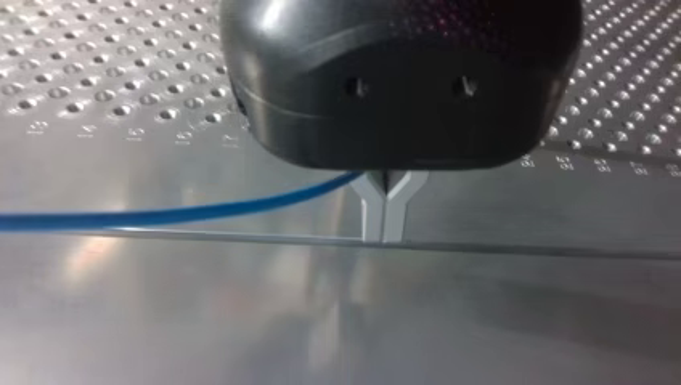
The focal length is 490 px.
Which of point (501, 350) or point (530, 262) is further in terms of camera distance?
point (530, 262)

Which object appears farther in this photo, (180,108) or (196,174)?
(180,108)

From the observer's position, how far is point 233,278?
16.9 cm

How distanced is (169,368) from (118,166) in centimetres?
9.2

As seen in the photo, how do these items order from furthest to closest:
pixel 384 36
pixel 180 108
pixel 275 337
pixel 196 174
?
1. pixel 180 108
2. pixel 196 174
3. pixel 275 337
4. pixel 384 36

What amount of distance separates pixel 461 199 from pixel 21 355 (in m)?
0.17

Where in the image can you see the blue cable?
[177,214]

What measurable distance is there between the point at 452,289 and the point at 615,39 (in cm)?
26.6

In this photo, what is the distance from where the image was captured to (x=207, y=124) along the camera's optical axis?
223 millimetres

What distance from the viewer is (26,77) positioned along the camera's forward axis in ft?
0.75

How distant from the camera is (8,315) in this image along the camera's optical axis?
150 mm

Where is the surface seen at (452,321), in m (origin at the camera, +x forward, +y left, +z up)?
(0.170, -0.037, -0.040)

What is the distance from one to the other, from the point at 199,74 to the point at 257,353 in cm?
15.5

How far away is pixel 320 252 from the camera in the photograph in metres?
0.18

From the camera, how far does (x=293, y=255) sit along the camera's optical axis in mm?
179

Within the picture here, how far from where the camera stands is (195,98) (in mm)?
234

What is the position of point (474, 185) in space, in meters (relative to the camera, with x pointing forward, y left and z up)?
(0.219, -0.058, 0.010)

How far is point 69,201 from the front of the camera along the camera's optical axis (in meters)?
0.18
